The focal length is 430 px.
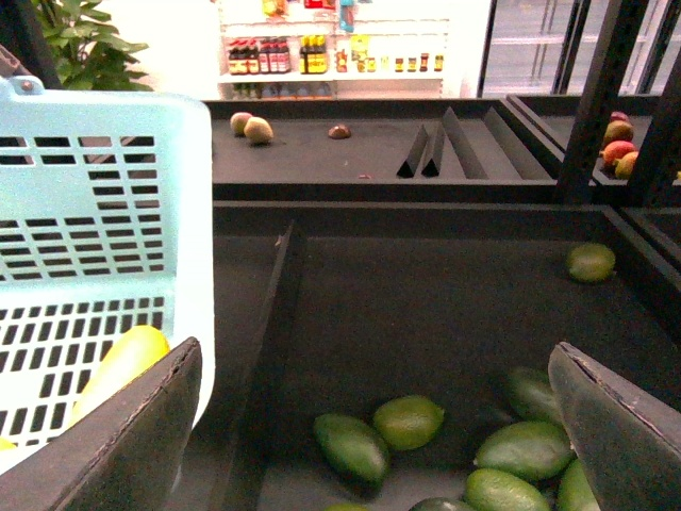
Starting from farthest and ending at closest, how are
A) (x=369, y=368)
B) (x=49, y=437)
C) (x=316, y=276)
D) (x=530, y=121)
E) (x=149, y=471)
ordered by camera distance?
(x=530, y=121) → (x=316, y=276) → (x=369, y=368) → (x=49, y=437) → (x=149, y=471)

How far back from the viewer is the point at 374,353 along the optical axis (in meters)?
0.619

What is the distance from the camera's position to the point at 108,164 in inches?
13.13

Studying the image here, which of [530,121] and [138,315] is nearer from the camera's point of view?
[138,315]

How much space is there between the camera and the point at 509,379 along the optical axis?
53.3 cm

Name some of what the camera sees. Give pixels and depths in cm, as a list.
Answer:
- raised divider (270, 320): 52.7 cm
- basket (106, 192): 36.0 cm

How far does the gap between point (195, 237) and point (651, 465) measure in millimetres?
231

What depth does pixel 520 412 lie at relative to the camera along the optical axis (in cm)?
50.1

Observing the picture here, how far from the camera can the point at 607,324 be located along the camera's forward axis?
0.662m

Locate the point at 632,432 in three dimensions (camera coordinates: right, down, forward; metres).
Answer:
(0.052, 0.031, 0.075)

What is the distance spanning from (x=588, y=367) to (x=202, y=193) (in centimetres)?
23.6

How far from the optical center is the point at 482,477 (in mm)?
415

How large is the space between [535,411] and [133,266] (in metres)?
0.469

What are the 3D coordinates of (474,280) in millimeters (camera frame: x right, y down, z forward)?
(238, 36, 757)

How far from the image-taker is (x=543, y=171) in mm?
995

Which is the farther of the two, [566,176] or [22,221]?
[566,176]

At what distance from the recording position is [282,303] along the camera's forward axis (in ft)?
2.060
